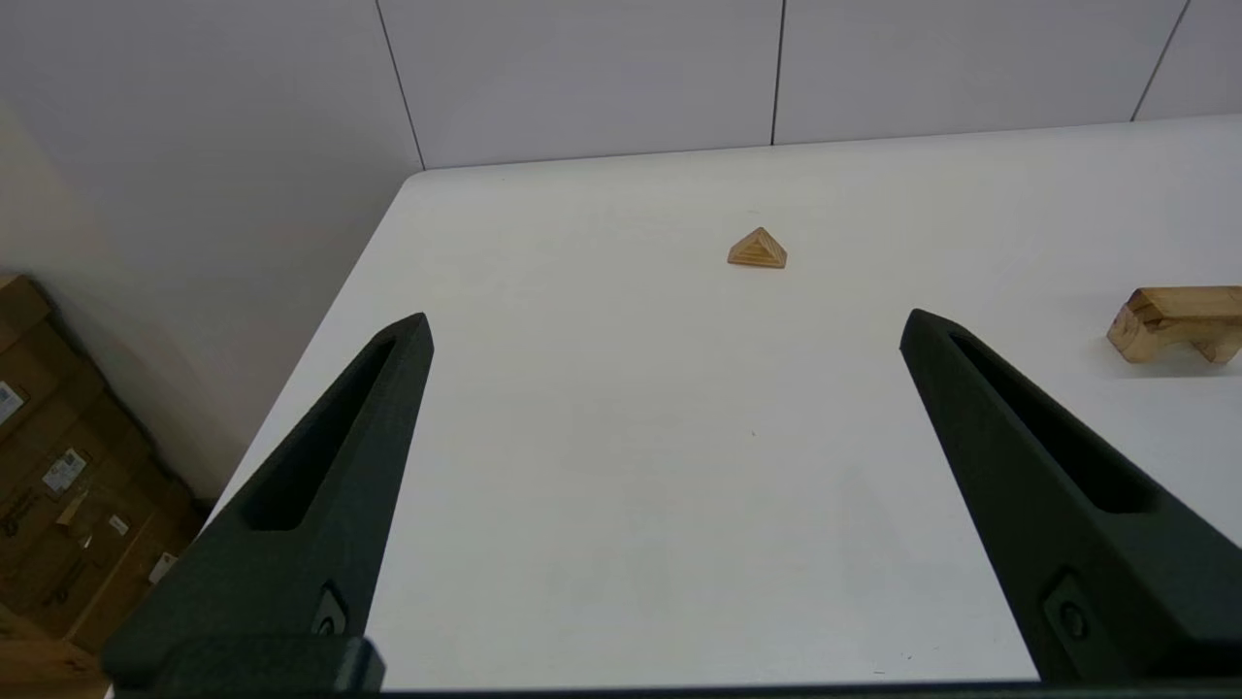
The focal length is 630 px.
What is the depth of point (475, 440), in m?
0.394
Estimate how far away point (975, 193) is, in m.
0.596
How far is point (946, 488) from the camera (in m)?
0.344
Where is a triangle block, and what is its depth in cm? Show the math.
Position in the image: (757, 250)
Edge pixels: (733, 244), (783, 248)
Size in pixels = sqrt((783 - 733)**2 + (248 - 244)**2) = 50 px
Actual size ~ 4.1 cm
Distance = focal length * actual size / size in pixels = 630 * 4.1 / 50 = 51.7 cm
